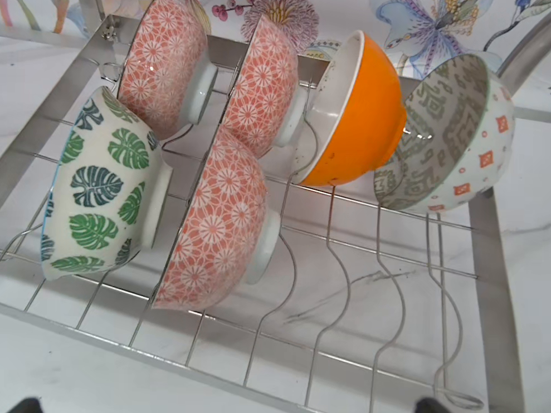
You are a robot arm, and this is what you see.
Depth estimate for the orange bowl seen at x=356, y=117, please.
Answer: Along the camera's viewing axis, the orange bowl seen at x=356, y=117 is 10 inches out.
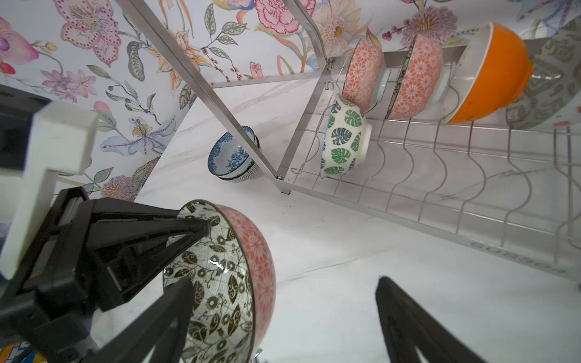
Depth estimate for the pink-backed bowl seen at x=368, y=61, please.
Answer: Along the camera's viewing axis, the pink-backed bowl seen at x=368, y=61 is 12 inches out.
